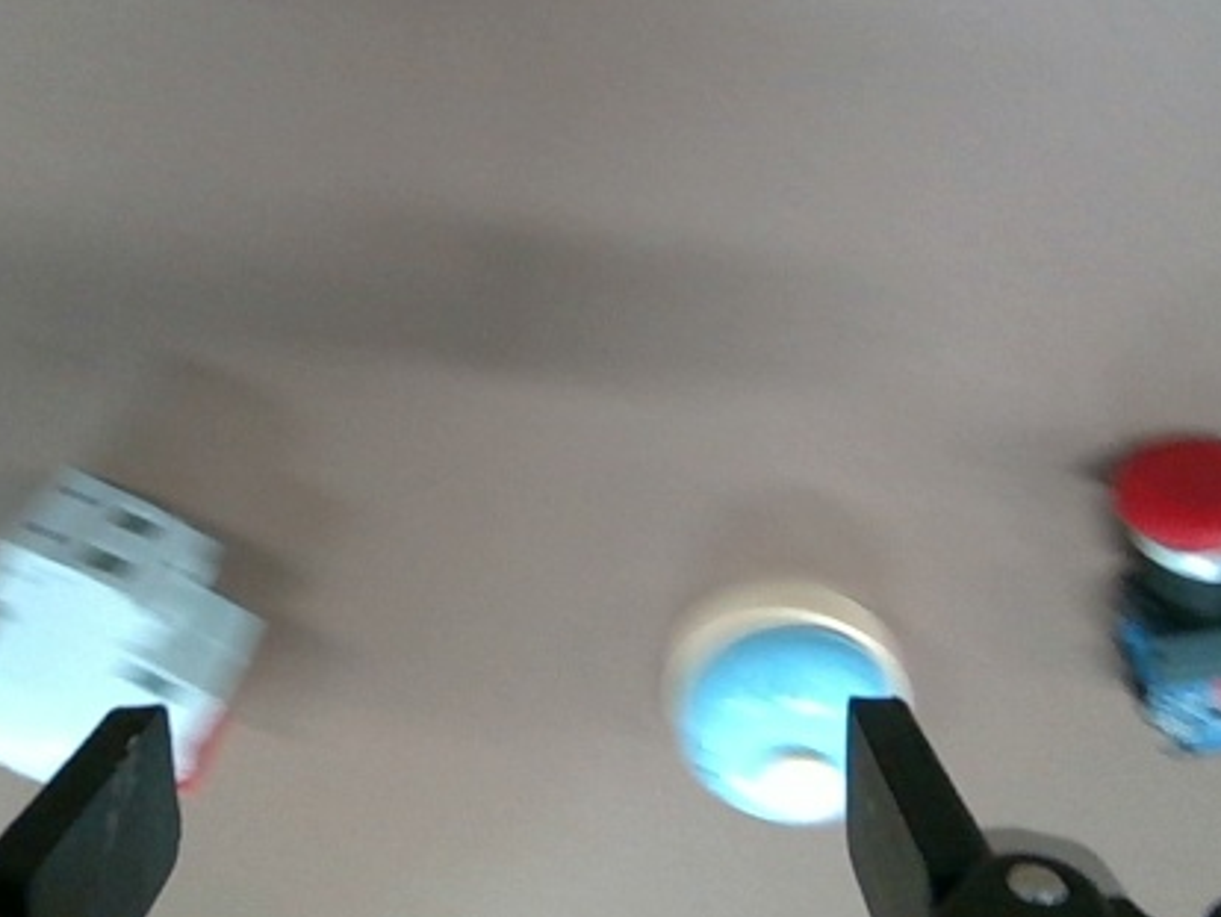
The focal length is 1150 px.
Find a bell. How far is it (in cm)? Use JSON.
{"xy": [791, 703], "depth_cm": 29.1}
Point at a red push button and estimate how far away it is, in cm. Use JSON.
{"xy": [1204, 582], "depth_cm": 27.0}
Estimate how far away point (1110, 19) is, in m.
0.247
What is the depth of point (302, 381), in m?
0.300
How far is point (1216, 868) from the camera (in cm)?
34.4
